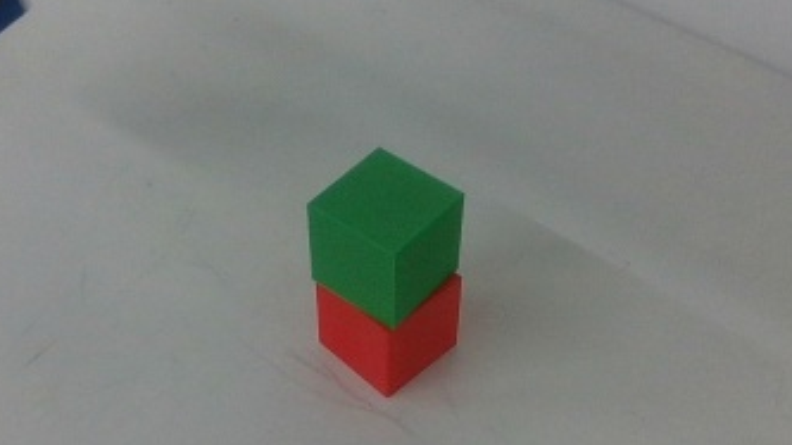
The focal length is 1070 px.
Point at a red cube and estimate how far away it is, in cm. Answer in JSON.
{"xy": [388, 355], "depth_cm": 50.3}
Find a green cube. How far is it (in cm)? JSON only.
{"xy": [388, 212], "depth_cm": 46.0}
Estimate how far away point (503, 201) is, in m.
0.610
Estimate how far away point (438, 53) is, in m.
0.691
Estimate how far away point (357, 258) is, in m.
0.467
